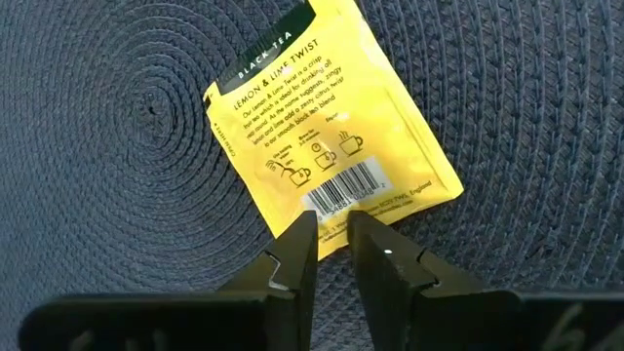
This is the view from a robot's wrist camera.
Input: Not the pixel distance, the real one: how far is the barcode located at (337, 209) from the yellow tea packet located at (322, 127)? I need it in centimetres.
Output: roughly 2.6 centimetres
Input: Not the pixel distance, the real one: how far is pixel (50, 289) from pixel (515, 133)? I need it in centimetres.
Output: roughly 21.3 centimetres
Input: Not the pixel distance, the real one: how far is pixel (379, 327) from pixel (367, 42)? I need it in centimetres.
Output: roughly 8.0 centimetres
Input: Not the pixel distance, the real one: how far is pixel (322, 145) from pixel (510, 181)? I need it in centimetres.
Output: roughly 5.6 centimetres
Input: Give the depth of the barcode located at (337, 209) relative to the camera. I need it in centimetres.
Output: roughly 10.2 centimetres
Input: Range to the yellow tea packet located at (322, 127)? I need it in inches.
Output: roughly 3.9 inches
